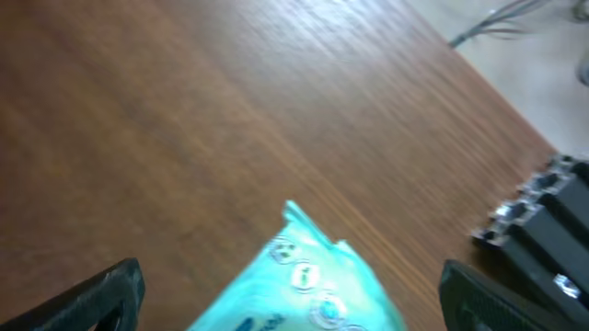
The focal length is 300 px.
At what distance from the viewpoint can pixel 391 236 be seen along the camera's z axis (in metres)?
0.155

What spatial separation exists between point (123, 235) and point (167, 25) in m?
0.116

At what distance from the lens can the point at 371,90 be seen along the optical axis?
0.156 meters

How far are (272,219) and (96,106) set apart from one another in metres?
0.114

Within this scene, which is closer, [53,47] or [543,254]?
[543,254]

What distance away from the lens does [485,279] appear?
78 millimetres

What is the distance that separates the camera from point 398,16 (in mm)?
156

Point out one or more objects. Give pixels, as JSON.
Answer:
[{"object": "teal packet", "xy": [313, 296]}]

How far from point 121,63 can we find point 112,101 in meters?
0.021

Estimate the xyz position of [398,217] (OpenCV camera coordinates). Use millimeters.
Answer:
(55, 28, 155)

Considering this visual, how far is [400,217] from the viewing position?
0.155 meters

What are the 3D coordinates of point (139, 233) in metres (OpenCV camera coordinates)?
(-0.082, 0.037, 0.160)

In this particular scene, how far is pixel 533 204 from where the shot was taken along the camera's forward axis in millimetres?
142

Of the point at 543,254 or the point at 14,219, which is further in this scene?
the point at 14,219

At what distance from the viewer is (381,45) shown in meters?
0.156

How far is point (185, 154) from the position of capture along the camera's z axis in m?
0.159

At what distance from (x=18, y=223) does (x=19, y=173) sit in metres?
0.028
